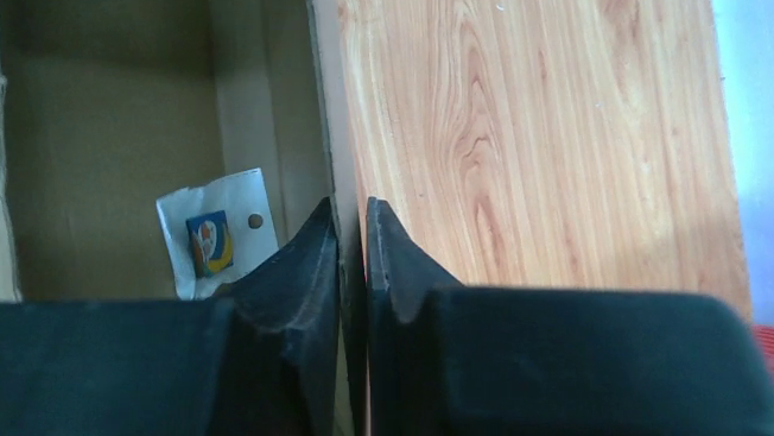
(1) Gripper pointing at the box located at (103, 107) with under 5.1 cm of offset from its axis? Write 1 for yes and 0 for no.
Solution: 0
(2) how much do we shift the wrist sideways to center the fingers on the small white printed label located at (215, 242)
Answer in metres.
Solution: Left: 0.062 m
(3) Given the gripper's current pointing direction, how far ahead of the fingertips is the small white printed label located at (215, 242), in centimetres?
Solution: Around 4.4 cm
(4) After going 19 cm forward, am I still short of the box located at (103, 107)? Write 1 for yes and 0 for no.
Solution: 0
